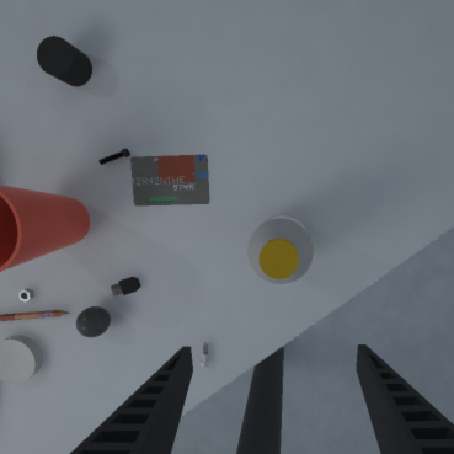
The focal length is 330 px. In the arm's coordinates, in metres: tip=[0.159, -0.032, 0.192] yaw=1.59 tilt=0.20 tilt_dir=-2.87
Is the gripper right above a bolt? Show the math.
Bolt: pixel (204, 359)
Spot straight below the gripper: (282, 277)
Offset right in the image ≈ -0.092 m
Offset up in the image ≈ -0.118 m
Image right, in the arm's axes = (cos(yaw), sin(yaw)) = (cos(1.59), sin(1.59)) = (-0.019, 1.000)
Image up, in the arm's axes = (-sin(yaw), cos(yaw)) = (-1.000, -0.019)
Move = offset right × image right + offset up × image up = -0.092 × (-0.019, 1.000) + (-0.118) × (-1.000, -0.019) = (0.120, -0.090) m
New position = tip + move = (0.159, -0.032) + (0.120, -0.090) = (0.279, -0.122) m
Distance to move = √(0.120² + (-0.090)²) = 0.150 m
Lined up (within 0.02 m)? 0.150 ≥ 0.02, so no
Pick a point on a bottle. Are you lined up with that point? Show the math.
Bottle: pixel (281, 251)
Spot straight below the gripper: (282, 277)
Offset right in the image ≈ -0.001 m
Offset up in the image ≈ 0.025 m
Image right, in the arm's axes = (cos(yaw), sin(yaw)) = (cos(1.59), sin(1.59)) = (-0.019, 1.000)
Image up, in the arm's axes = (-sin(yaw), cos(yaw)) = (-1.000, -0.019)
Move = offset right × image right + offset up × image up = -0.001 × (-0.019, 1.000) + 0.025 × (-1.000, -0.019) = (-0.025, -0.001) m
New position = tip + move = (0.159, -0.032) + (-0.025, -0.001) = (0.134, -0.033) m
Distance to move = √((-0.025)² + (-0.001)²) = 0.025 m
Lined up (within 0.02 m)? 0.025 ≥ 0.02, so no
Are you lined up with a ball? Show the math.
Ball: pixel (92, 321)
Spot straight below the gripper: (282, 277)
Offset right in the image ≈ -0.206 m
Offset up in the image ≈ -0.065 m
Image right, in the arm's axes = (cos(yaw), sin(yaw)) = (cos(1.59), sin(1.59)) = (-0.019, 1.000)
Image up, in the arm's axes = (-sin(yaw), cos(yaw)) = (-1.000, -0.019)
Move = offset right × image right + offset up × image up = -0.206 × (-0.019, 1.000) + (-0.065) × (-1.000, -0.019) = (0.069, -0.205) m
New position = tip + move = (0.159, -0.032) + (0.069, -0.205) = (0.228, -0.237) m
Distance to move = √(0.069² + (-0.205)²) = 0.216 m
Lined up (within 0.02 m)? 0.216 ≥ 0.02, so no
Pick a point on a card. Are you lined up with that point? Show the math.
Card: pixel (170, 180)
Spot straight below the gripper: (282, 277)
Offset right in the image ≈ -0.125 m
Offset up in the image ≈ 0.086 m
Image right, in the arm's axes = (cos(yaw), sin(yaw)) = (cos(1.59), sin(1.59)) = (-0.019, 1.000)
Image up, in the arm's axes = (-sin(yaw), cos(yaw)) = (-1.000, -0.019)
Move = offset right × image right + offset up × image up = -0.125 × (-0.019, 1.000) + 0.086 × (-1.000, -0.019) = (-0.084, -0.127) m
New position = tip + move = (0.159, -0.032) + (-0.084, -0.127) = (0.075, -0.159) m
Distance to move = √((-0.084)² + (-0.127)²) = 0.152 m
Lined up (within 0.02 m)? 0.152 ≥ 0.02, so no
